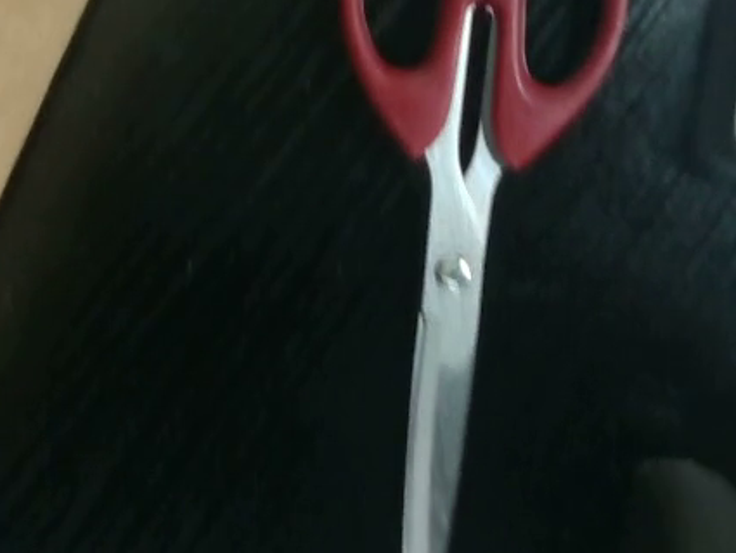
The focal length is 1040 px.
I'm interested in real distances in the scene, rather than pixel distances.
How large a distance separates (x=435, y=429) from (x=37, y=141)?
0.365ft

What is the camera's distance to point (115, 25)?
0.235m

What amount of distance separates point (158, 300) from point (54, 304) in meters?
0.023

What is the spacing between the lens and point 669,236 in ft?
0.794

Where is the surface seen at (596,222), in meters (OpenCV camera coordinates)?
(0.052, -0.012, 0.241)

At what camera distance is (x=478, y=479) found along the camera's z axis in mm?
243

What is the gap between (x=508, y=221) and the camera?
0.241 metres

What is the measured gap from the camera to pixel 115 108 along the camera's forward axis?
23.7 cm

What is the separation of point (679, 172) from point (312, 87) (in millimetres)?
86

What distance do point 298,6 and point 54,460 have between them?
0.118 metres

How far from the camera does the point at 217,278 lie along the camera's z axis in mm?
240

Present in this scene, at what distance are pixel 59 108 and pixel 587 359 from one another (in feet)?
0.436

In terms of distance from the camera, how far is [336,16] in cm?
23.8

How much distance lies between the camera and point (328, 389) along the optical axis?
241 mm

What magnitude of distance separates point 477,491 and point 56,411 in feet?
0.325

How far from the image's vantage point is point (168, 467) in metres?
0.241

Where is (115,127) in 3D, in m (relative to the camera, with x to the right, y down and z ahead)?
(-0.057, -0.033, 0.237)

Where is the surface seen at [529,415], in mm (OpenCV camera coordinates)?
(38, 32, 243)
